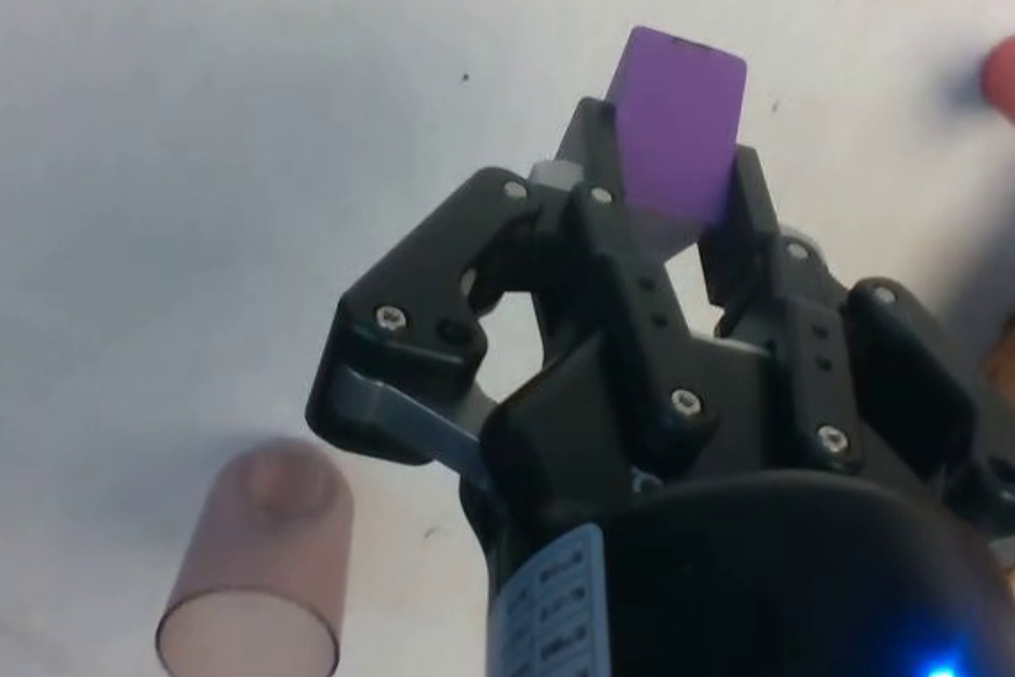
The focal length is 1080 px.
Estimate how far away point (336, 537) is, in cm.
45.8
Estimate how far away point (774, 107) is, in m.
0.399
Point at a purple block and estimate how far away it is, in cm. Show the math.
Location: (695, 137)
Opposite edges: (617, 121), (735, 143)
Span in pixels = √((735 - 617)² + (143 - 121)²) = 120 px
True span ≈ 2.4 cm
Depth = focal length · true span / span in pixels = 1080 · 2.4 / 120 = 21.6 cm
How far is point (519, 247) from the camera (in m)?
0.188
